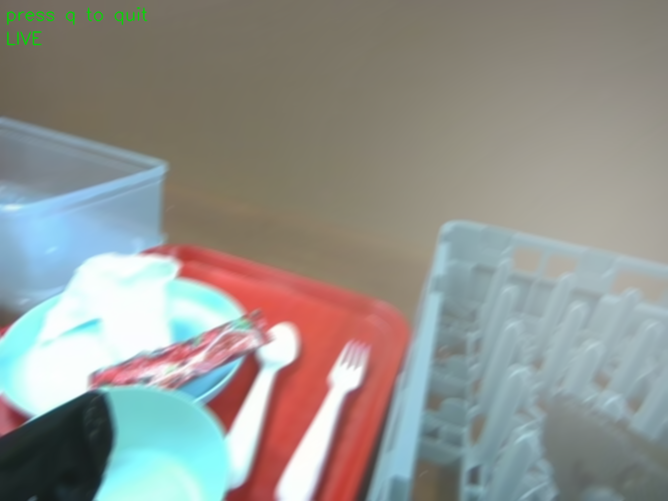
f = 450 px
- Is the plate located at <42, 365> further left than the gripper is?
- yes
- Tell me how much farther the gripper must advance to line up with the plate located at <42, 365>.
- 20.2 centimeters
